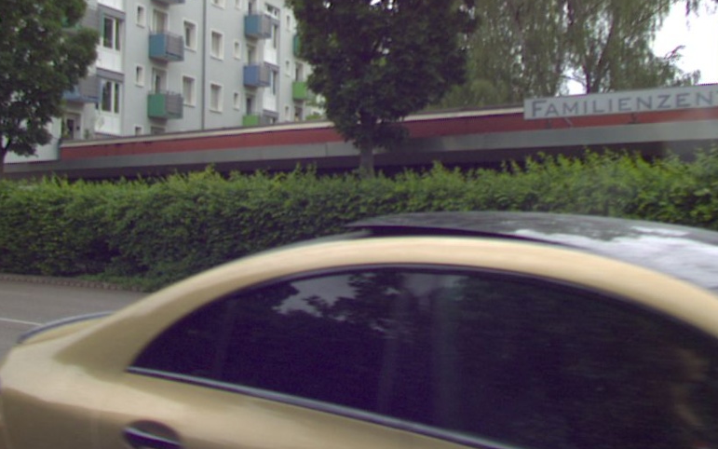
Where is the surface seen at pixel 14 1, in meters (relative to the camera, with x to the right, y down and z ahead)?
(-9.31, -5.84, 24.30)

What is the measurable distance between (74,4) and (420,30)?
1336 centimetres

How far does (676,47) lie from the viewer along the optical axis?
35969 mm

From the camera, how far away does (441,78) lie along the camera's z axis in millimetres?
17829

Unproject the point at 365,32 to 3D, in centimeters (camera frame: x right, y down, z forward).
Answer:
(10, -346, 1713)

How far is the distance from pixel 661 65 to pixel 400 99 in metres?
27.5

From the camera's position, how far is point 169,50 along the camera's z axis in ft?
142

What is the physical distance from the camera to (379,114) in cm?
1768

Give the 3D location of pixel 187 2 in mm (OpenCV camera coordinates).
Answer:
(-8734, -10981, 46348)

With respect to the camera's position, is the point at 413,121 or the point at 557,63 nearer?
the point at 413,121

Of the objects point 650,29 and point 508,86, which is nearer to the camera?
point 508,86

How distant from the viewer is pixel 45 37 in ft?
82.0

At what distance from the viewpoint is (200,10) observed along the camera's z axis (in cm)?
4752

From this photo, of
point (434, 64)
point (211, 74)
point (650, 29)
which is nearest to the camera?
point (434, 64)

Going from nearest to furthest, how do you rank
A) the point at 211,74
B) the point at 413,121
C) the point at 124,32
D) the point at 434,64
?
the point at 434,64, the point at 413,121, the point at 124,32, the point at 211,74

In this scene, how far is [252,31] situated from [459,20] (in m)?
35.1

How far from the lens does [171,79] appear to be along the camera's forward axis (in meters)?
45.0

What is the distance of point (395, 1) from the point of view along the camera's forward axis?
1758 centimetres

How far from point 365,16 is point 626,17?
966 inches

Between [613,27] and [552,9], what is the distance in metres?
2.91

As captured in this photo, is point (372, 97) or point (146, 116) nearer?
point (372, 97)

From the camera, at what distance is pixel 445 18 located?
1737 cm

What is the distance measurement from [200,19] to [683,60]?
23.9 metres
